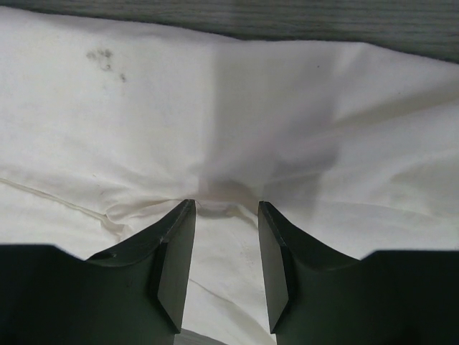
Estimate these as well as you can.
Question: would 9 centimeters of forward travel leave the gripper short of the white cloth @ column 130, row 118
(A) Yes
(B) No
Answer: (B) No

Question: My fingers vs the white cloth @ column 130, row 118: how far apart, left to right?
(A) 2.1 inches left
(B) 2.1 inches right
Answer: (A) 2.1 inches left

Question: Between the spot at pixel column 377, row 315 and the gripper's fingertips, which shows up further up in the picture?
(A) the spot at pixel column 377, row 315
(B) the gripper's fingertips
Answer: (B) the gripper's fingertips

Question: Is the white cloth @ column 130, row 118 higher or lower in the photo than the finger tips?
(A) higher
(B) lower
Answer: (A) higher

